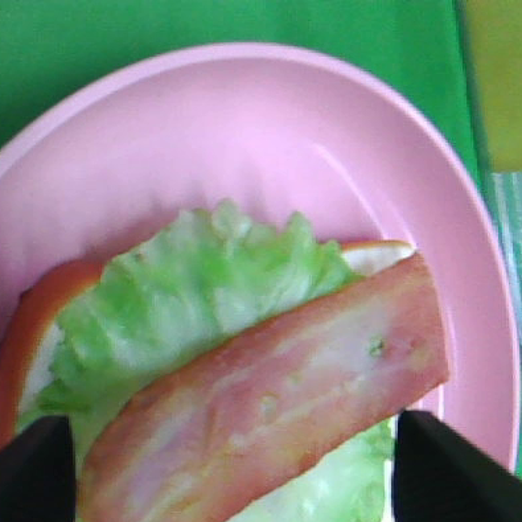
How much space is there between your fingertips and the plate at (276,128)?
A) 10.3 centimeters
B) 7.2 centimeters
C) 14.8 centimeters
A
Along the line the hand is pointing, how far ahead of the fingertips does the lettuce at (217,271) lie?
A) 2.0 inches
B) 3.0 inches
A
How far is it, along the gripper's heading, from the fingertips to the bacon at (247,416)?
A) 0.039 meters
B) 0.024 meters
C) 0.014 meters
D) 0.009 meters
A
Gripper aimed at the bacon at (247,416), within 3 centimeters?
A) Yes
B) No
A
